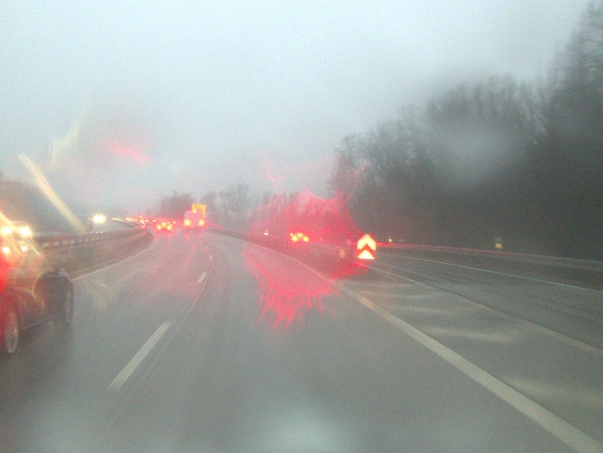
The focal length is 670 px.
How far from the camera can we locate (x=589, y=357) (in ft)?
26.3

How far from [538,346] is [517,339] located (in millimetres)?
289

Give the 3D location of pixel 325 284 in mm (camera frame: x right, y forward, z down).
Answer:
(736, 21129, 1757)

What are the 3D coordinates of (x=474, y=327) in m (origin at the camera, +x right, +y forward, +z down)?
(2.52, 9.85, 1.41)

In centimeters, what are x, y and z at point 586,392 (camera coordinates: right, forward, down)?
(262, 624, 145)

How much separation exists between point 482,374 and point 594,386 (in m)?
1.06

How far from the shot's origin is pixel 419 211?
21038 mm

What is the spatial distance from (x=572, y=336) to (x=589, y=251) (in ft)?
70.3

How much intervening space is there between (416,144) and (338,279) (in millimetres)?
4729

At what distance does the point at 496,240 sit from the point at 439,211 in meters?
9.48

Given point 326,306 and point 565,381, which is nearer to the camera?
point 565,381

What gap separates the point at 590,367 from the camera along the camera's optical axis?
23.8 ft

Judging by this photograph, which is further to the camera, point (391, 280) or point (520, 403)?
point (391, 280)

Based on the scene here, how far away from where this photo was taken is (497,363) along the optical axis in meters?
7.44

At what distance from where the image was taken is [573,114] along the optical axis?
114 ft

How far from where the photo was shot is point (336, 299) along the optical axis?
21.1m

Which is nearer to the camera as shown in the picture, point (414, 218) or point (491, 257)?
point (414, 218)

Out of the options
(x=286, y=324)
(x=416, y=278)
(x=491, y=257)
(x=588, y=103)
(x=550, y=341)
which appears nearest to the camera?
(x=550, y=341)

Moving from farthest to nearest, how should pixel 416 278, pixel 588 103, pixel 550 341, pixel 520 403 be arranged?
pixel 588 103, pixel 416 278, pixel 550 341, pixel 520 403

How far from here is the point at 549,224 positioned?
1307 inches

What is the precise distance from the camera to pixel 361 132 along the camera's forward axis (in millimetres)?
21049

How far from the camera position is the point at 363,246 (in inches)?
834

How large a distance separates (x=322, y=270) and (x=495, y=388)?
14800 millimetres
